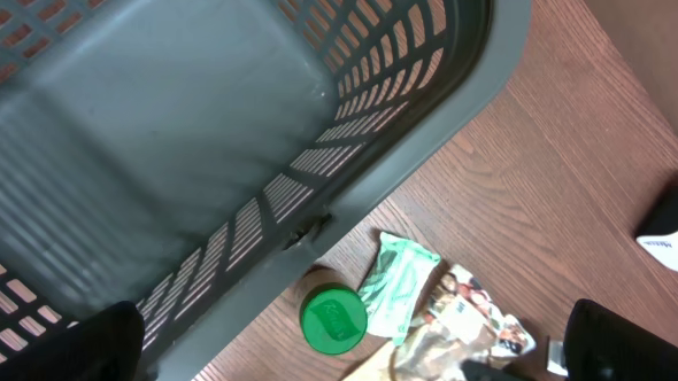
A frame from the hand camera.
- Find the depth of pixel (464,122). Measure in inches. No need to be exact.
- 7 inches
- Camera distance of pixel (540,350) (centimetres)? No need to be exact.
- 50 centimetres
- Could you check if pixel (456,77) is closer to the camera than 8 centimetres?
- nope
